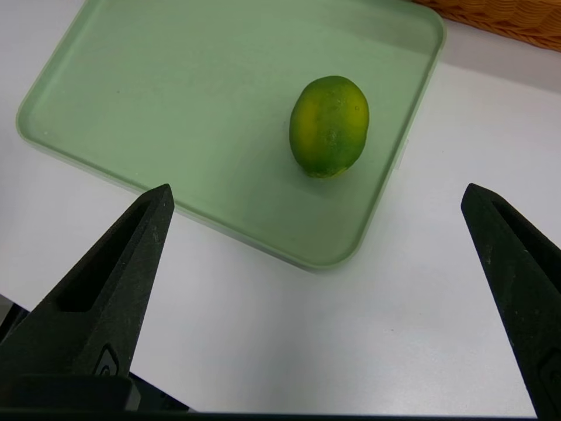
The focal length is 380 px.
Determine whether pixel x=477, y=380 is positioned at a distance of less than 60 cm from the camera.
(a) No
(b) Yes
b
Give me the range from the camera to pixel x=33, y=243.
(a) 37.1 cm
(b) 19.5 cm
a
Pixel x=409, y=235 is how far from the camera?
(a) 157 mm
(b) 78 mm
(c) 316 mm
c
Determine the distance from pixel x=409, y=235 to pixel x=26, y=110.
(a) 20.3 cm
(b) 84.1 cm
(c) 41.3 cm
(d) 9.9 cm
c
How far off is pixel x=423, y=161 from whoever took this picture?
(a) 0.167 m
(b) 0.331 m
b
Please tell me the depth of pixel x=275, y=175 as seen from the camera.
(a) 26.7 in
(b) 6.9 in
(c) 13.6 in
c
